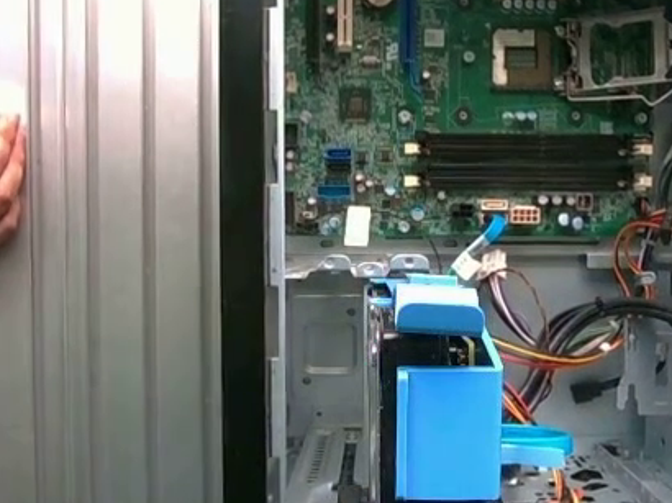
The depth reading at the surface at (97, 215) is 0.462 m.
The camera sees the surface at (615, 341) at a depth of 0.384 m.
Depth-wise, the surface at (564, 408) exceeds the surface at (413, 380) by 0.319 m.
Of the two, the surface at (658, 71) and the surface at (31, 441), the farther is the surface at (31, 441).
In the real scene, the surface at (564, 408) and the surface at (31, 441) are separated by 0.376 m, point to point.
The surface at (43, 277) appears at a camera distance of 0.465 m.
